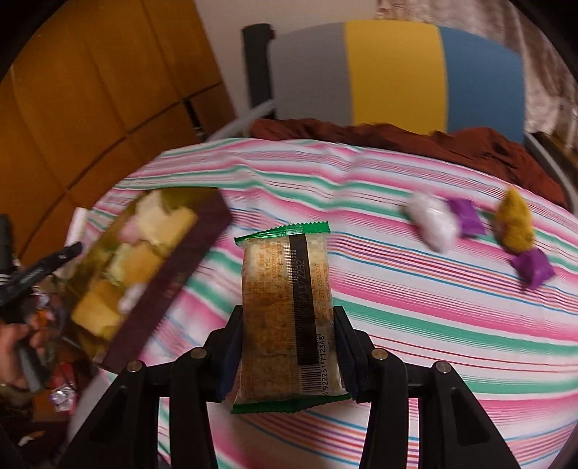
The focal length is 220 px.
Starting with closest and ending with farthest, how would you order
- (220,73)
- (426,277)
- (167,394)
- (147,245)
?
1. (167,394)
2. (426,277)
3. (147,245)
4. (220,73)

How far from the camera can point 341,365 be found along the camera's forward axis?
0.085 m

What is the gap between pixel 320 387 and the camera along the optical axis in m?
0.085

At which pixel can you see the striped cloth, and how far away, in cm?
[433,324], 15.5 cm

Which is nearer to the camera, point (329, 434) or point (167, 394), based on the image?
point (167, 394)

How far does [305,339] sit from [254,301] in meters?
0.031

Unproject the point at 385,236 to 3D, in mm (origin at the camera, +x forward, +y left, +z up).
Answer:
(225, -107, 17)

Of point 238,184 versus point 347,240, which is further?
point 238,184

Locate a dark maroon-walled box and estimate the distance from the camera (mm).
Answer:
[162, 288], 212 mm

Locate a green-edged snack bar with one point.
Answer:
[287, 314]

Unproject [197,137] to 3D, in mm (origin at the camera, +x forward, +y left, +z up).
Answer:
(1086, 520, 668)

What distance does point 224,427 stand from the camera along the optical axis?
0.137 meters

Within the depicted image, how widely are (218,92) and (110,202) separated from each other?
0.990 m

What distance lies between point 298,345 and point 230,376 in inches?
1.33

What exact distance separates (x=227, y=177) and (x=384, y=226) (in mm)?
293

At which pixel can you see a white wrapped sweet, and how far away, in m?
(431, 225), 0.184 m

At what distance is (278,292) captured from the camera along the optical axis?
0.109 meters

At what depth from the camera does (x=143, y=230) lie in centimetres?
30.0

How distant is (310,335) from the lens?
0.318 ft

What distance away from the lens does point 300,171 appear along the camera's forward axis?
13.48 inches

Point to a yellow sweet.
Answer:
(514, 225)

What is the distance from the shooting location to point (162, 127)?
86.2 centimetres
